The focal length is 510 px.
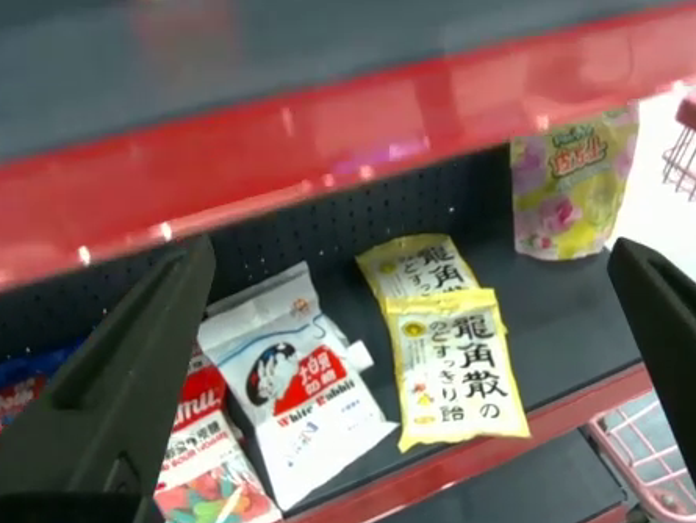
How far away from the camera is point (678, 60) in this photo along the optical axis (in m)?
0.245

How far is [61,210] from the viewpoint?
0.639 ft

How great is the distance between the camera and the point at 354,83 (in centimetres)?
20.9

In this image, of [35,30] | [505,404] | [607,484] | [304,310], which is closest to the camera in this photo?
[35,30]

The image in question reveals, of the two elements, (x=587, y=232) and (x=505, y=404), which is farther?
(x=587, y=232)

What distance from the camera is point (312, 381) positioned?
53.7 cm

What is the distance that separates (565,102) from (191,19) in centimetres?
18.9

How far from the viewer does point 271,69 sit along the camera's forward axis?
210mm

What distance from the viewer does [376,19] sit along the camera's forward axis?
0.234 metres

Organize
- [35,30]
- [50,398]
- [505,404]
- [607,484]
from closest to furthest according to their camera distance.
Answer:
1. [50,398]
2. [35,30]
3. [505,404]
4. [607,484]

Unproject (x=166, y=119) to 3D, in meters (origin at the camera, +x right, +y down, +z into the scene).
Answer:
(-0.068, -0.053, 0.198)

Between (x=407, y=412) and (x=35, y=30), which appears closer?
(x=35, y=30)

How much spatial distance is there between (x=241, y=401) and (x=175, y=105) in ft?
1.294

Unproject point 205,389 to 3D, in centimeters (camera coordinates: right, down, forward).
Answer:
(-14.6, 13.3, 53.7)

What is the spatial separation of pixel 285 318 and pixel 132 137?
1.346ft

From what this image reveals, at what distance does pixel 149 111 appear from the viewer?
19.8 cm

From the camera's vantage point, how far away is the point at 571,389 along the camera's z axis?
546 mm

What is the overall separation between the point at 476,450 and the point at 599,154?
1.278 ft

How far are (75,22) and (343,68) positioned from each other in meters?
0.166

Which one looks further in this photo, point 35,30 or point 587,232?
point 587,232

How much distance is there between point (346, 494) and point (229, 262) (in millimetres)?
301

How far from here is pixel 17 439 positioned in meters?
0.073

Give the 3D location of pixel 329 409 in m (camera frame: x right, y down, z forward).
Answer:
(-0.018, 0.152, 0.522)
